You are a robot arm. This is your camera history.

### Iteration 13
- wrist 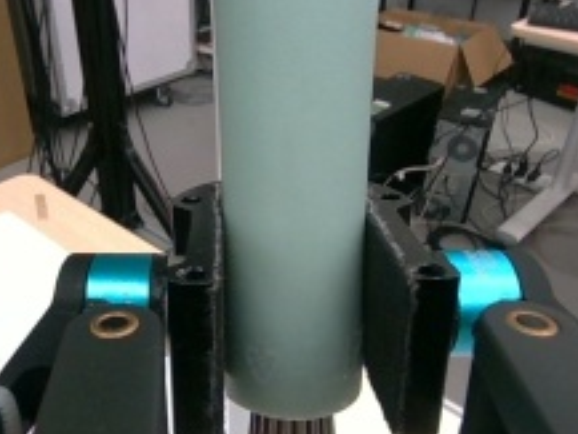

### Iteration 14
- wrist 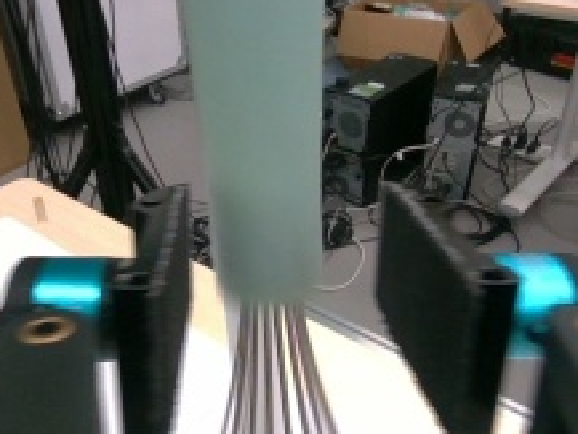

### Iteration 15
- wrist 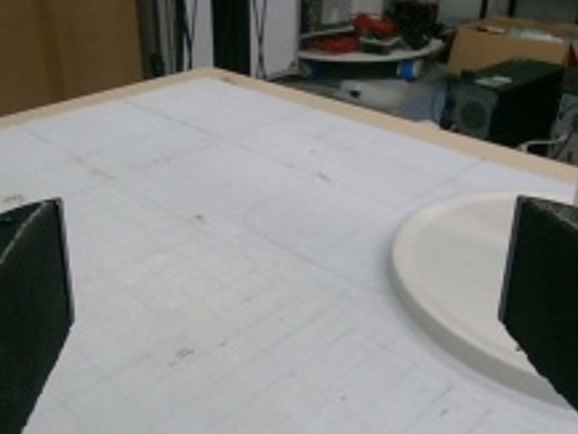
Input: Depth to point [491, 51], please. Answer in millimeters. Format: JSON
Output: {"estimate_mm": 2780}
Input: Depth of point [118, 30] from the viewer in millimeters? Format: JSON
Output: {"estimate_mm": 2082}
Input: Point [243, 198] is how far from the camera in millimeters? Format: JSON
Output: {"estimate_mm": 455}
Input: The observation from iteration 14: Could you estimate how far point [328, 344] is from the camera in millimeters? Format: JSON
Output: {"estimate_mm": 529}
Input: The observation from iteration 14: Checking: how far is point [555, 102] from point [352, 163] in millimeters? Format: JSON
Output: {"estimate_mm": 1178}
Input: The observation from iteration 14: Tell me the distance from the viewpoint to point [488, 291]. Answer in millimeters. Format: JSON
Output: {"estimate_mm": 77}
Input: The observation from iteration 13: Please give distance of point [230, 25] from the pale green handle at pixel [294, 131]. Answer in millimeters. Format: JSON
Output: {"estimate_mm": 19}
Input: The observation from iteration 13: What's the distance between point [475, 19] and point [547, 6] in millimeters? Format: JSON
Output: {"estimate_mm": 1717}
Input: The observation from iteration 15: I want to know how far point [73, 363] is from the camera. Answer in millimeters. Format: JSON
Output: {"estimate_mm": 287}
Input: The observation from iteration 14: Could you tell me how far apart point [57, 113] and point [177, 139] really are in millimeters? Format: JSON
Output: {"estimate_mm": 495}
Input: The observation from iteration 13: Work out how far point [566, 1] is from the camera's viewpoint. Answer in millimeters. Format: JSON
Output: {"estimate_mm": 1541}
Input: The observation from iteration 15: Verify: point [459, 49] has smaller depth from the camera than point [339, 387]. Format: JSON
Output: {"estimate": false}
